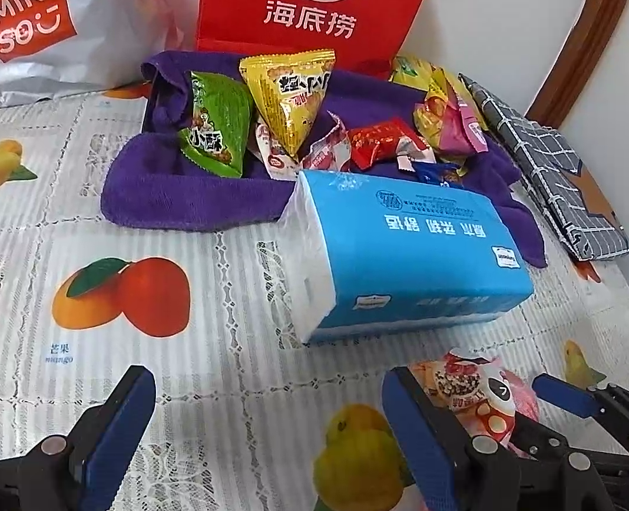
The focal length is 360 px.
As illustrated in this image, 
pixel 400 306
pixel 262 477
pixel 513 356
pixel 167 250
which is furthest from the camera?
pixel 513 356

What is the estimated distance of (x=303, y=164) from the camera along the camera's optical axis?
227 mm

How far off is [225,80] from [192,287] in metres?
0.154

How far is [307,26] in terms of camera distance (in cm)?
32.4

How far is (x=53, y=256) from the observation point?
0.180 meters

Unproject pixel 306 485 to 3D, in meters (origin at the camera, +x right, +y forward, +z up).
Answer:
(-0.001, 0.151, -0.111)

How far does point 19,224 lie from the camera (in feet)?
0.601

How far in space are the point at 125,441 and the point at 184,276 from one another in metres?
0.134

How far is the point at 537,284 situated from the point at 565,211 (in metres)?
0.135

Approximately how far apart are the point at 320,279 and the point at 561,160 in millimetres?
592

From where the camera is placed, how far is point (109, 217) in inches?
7.94

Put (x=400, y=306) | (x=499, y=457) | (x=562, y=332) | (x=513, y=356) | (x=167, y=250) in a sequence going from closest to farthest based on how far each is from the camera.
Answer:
(x=499, y=457) < (x=400, y=306) < (x=167, y=250) < (x=513, y=356) < (x=562, y=332)

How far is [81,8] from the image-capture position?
20.6 cm

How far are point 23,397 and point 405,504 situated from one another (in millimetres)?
208

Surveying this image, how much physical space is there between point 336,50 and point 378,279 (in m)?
0.297

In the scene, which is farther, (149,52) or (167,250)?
(149,52)

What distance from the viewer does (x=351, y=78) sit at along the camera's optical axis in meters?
0.375

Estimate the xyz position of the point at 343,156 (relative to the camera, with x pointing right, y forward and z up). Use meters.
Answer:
(0.022, 0.254, 0.071)

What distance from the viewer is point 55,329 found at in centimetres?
15.6

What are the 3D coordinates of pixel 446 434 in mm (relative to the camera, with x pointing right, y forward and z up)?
(35, 79, -44)

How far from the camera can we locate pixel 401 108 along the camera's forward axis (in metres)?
0.406

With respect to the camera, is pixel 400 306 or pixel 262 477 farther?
pixel 400 306

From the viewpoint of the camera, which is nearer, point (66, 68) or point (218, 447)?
point (218, 447)
